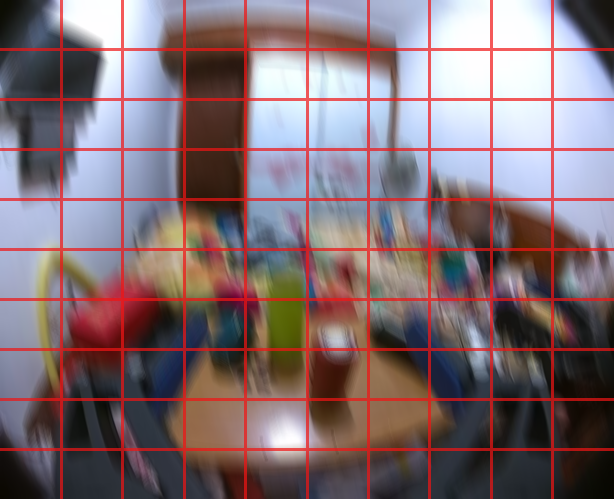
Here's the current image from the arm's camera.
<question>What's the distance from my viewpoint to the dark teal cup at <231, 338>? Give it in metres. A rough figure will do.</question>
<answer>0.37 metres.</answer>
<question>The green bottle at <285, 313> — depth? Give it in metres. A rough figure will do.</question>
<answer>0.36 metres.</answer>
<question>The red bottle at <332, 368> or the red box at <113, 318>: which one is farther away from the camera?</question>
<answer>The red box.</answer>
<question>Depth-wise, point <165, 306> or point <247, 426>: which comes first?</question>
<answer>Point <247, 426>.</answer>
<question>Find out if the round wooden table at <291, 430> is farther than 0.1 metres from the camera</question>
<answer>Yep.</answer>
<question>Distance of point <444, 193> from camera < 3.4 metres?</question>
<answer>Yep.</answer>
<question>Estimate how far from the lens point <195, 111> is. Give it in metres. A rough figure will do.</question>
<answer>2.33 metres.</answer>
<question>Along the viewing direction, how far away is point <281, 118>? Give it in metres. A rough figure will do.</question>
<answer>2.07 metres.</answer>
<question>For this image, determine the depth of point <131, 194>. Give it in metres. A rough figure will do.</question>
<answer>1.61 metres.</answer>
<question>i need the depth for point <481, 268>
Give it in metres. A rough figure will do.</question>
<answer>0.89 metres.</answer>
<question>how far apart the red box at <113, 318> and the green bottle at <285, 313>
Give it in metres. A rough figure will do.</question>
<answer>0.42 metres.</answer>
